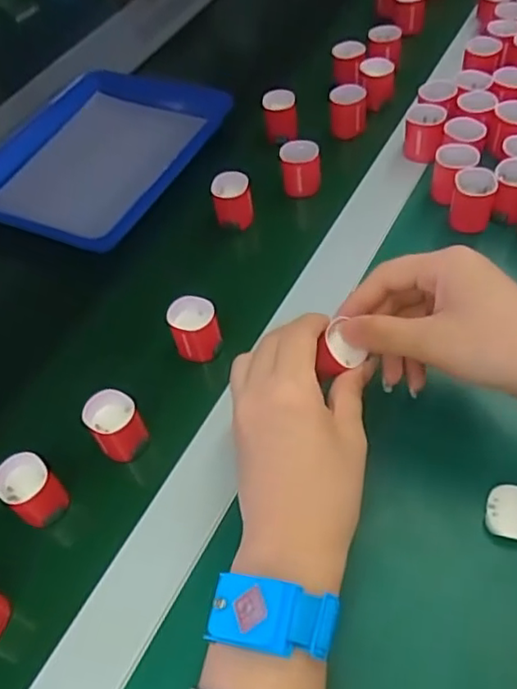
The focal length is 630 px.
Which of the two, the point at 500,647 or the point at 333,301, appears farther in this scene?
the point at 333,301

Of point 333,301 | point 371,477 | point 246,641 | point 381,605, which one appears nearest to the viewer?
point 246,641

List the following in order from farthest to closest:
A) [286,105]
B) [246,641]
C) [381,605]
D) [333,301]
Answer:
[286,105], [333,301], [381,605], [246,641]

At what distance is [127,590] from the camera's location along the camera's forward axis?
32.5 cm

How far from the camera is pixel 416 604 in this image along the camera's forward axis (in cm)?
31.3

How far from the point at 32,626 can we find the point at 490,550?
0.869ft

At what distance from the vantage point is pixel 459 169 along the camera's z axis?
44.7cm

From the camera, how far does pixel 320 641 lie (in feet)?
0.804

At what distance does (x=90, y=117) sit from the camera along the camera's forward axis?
62.7 centimetres

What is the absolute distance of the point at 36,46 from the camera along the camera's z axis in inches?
44.44

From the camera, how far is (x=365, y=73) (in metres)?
0.557

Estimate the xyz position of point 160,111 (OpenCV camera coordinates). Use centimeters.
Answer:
(-9.5, -22.6, 60.9)

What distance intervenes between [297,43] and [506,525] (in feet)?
4.579

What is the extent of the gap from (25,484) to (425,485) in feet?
0.728

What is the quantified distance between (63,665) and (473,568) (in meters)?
0.210

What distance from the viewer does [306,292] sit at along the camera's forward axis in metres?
0.467

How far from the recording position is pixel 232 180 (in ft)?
1.604

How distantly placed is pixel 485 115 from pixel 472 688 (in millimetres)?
395

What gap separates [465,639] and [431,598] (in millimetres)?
23

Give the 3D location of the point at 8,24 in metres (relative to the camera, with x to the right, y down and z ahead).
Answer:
(-0.423, -0.540, 1.065)

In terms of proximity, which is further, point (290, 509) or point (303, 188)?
point (303, 188)

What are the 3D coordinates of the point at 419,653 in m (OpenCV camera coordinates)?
(0.077, 0.149, 0.301)

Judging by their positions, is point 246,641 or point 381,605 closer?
point 246,641
